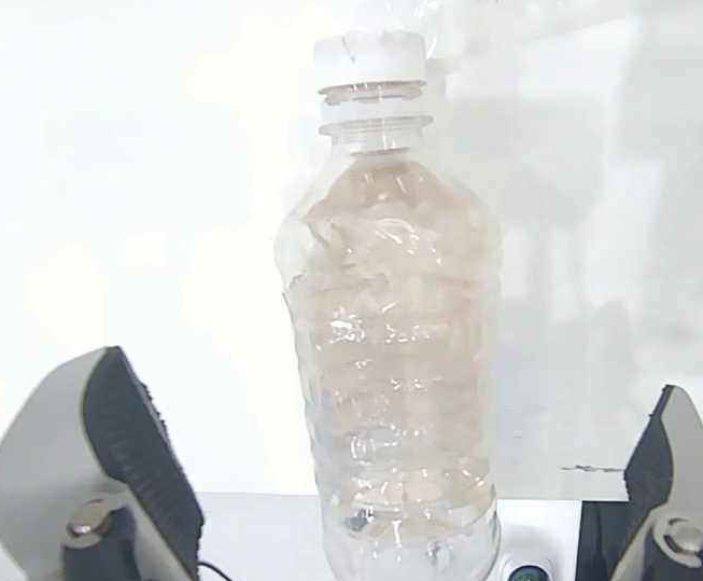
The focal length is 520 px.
- Quick one: depth of point x=192, y=0?
- 17.8 cm
- So how far away from us is the white tabletop @ x=54, y=116 in this picture?
- 19.5 cm
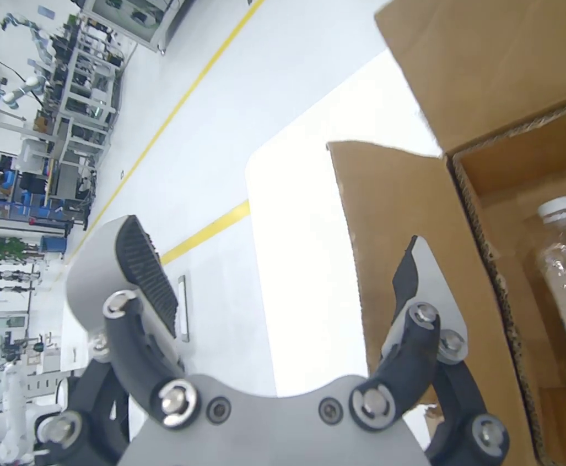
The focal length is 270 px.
- Quick one: depth of point x=154, y=401?
- 6.3 cm
- So how far away from us is point x=166, y=9 in this picture?
- 242.7 cm
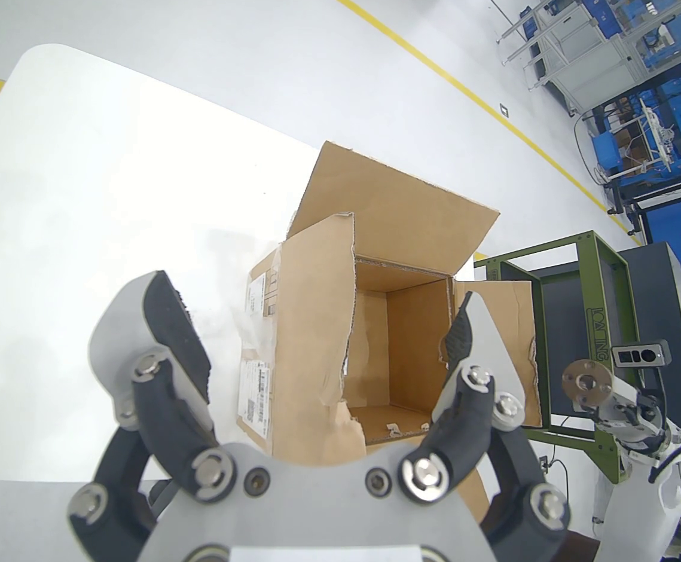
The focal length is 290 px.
- Quick one: depth of the box @ x=308, y=298?
- 27.3 cm
- So how far away from us is point x=580, y=292 in this picture?
- 118.1 cm
